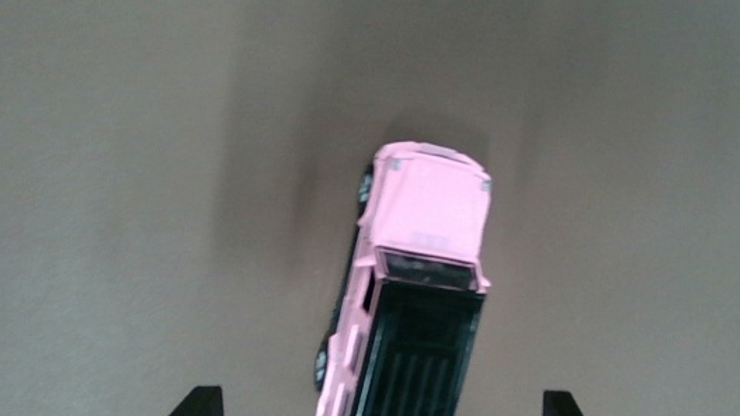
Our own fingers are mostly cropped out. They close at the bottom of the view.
**Question:** What move in the plane perpendicular to the gripper's axis makes the tool tip face the pink jeep toy located at (409, 314) head-on?
**Answer:** 0.6 centimeters to the right and 1.5 centimeters up

**Question:** how far is the pink jeep toy located at (409, 314) in front of gripper along the direction its pointing
**Answer:** 3.8 centimeters

